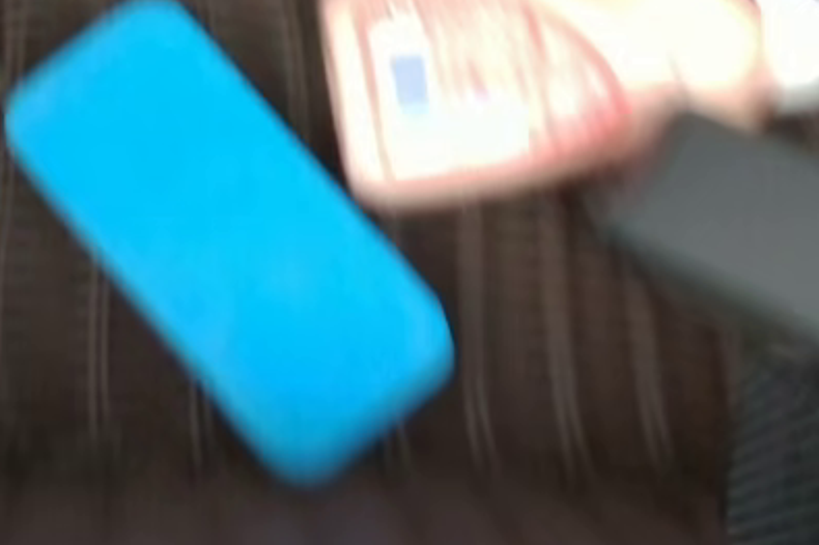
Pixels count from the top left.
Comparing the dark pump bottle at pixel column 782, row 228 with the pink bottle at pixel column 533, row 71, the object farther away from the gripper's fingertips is the pink bottle.
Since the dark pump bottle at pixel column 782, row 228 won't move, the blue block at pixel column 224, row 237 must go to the right in the image to meet it.
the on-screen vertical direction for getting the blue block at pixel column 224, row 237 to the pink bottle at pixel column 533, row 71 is up
